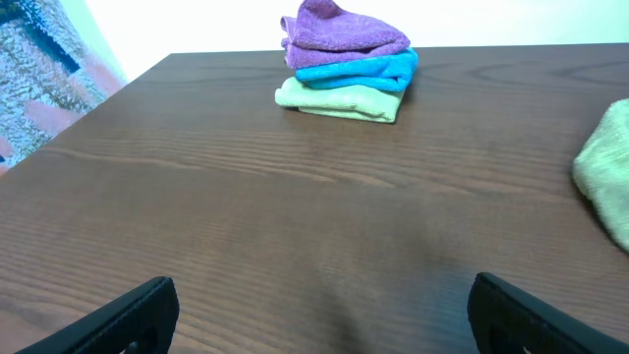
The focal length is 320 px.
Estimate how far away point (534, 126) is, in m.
0.36
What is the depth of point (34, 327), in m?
0.25
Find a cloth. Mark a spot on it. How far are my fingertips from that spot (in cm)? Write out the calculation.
Where the fingertips would meet: at (313, 290), depth: about 9.5 cm
Cloth: at (355, 102), depth: about 38.4 cm
Forward = object depth - fingertip depth = 38.4 - 9.5 = 28.9 cm
Right of the fingertips: about 4.7 cm
Down from the fingertips: about -12.4 cm
Straight-line distance = sqrt(forward^2 + right^2 + down^2) = sqrt(28.9^2 + 4.7^2 + (-12.4)^2) = 31.8 cm
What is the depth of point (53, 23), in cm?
65.8
